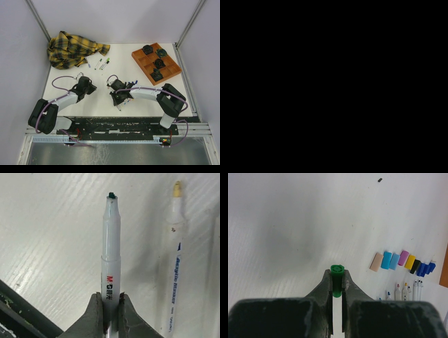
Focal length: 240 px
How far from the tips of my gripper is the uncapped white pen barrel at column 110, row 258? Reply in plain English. 1.6 inches.
